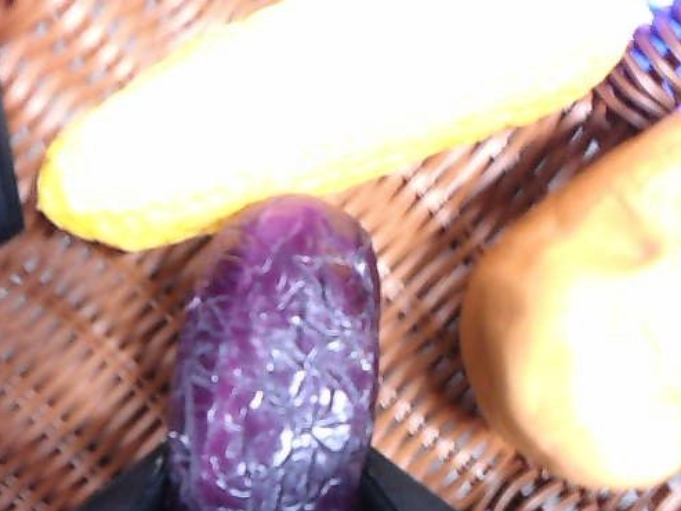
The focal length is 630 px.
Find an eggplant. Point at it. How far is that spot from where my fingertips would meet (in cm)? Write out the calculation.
Where the fingertips would meet: at (261, 459), depth ≈ 13.3 cm
Eggplant: at (272, 428), depth ≈ 9.4 cm
Ahead = object depth - fingertip depth = 9.4 - 13.3 = -3.9 cm
Right of the fingertips ≈ 0.2 cm
Down from the fingertips ≈ -1.2 cm
Distance = √(ahead² + right² + down²) = √((-3.9)² + 0.2² + (-1.2)²) = 4.1 cm
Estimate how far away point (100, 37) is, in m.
0.151
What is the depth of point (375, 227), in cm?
16.1
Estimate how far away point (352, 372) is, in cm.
9.9
